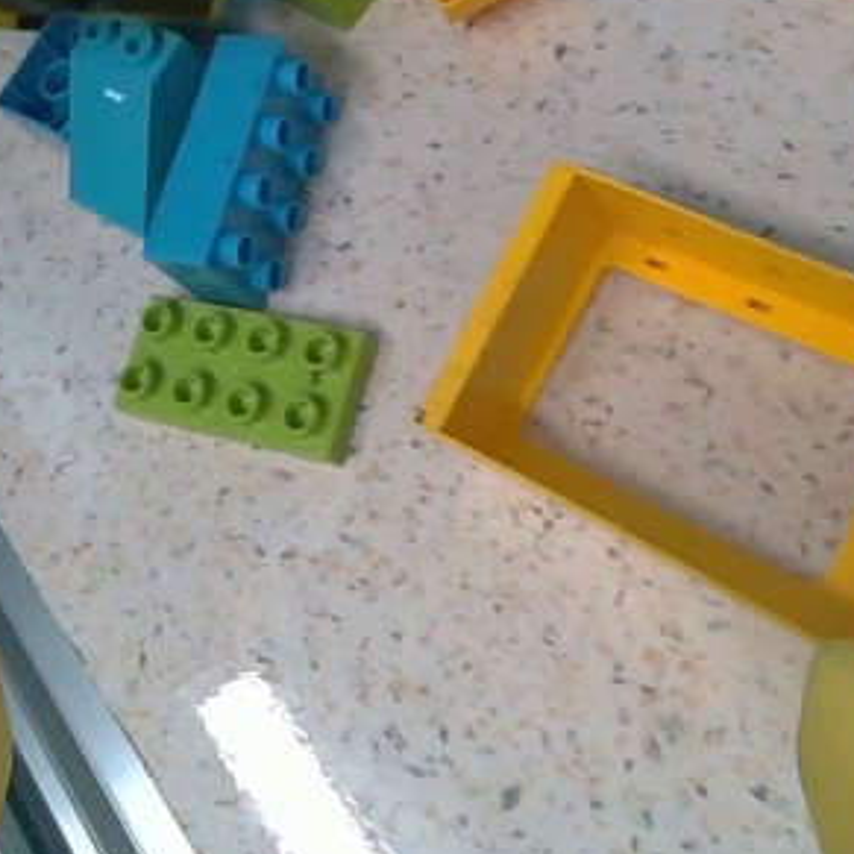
1. Could you tell me whether the small green brick at pixel (245, 377) would fit into a gap 0.02 m wide?
no
2. Compute the depth of the yellow frame lego at pixel (591, 224) in camera coordinates.
0.253 m
3. Please report the distance between the lens and the small green brick at pixel (245, 377).
0.281 m
